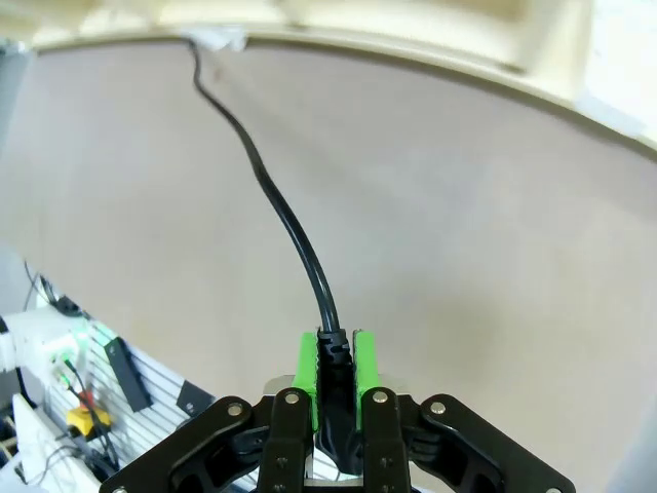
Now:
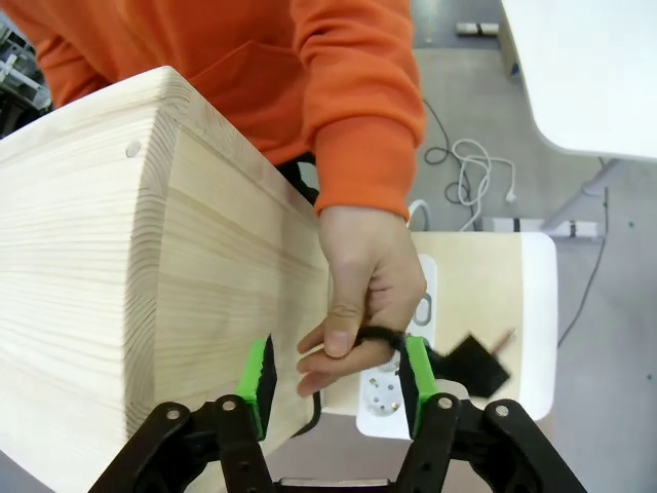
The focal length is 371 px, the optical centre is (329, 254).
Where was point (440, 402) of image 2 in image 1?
on the gripper
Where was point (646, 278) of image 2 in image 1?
out of view
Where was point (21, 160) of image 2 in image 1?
out of view
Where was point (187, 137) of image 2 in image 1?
out of view
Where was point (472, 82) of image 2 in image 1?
out of view
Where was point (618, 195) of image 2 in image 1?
out of view
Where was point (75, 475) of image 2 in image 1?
out of view
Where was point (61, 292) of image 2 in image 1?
out of view
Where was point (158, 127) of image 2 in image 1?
out of view
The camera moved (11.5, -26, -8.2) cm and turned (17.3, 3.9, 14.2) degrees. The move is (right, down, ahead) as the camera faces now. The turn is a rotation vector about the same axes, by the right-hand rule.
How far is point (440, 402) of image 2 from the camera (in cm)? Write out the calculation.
Same point in image 1: it moves with the camera, so can't triangulate
Estimated depth ~ 10.0 cm
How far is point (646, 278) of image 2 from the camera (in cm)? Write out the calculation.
Same point in image 1: out of view, so can't triangulate
Estimated depth ~ 106.6 cm
